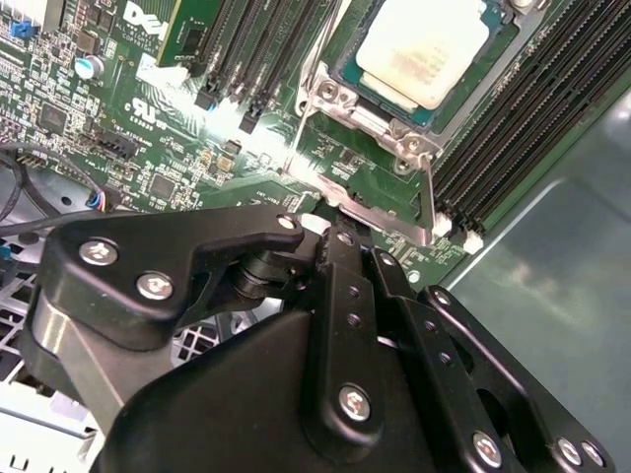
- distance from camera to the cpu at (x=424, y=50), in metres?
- 0.159 metres
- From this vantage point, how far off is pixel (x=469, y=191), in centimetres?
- 19.7 centimetres
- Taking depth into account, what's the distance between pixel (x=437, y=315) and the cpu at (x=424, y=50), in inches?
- 4.4 inches
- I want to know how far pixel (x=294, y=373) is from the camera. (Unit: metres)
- 0.071 metres
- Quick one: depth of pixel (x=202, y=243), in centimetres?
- 8.7 centimetres
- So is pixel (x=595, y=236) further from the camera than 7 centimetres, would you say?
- yes
